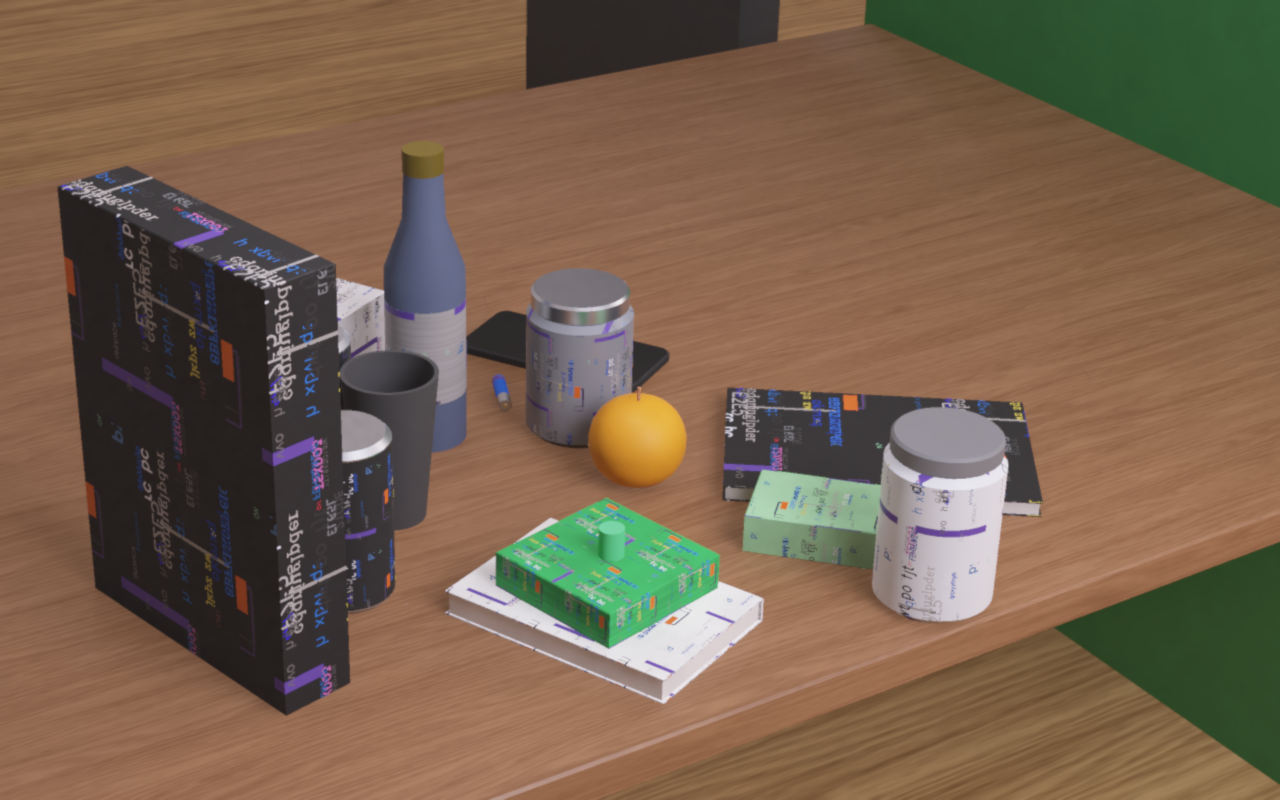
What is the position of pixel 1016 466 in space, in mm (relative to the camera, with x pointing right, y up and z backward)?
(279, -49, -1691)

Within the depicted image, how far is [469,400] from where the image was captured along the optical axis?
5.854ft

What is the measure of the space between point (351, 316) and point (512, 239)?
35.0 centimetres

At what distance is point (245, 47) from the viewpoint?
4.319 meters

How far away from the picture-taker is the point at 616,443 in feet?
5.358

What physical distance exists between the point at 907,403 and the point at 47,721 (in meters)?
0.712

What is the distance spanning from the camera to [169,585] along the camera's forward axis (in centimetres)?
145.6

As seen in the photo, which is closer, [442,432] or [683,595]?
[683,595]

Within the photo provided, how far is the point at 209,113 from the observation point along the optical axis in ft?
13.137

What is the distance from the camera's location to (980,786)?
2.352 meters

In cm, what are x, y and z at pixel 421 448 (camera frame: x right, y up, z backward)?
(-15.1, -3.4, -158.2)

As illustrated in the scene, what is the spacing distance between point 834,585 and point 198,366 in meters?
0.470

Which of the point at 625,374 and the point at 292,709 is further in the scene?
the point at 625,374

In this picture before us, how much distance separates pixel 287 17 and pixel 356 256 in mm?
2579

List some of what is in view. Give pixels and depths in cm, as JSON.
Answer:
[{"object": "bottle", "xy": [429, 288], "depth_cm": 164.6}]

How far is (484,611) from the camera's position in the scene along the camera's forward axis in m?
1.494

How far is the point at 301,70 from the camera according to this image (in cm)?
421.5
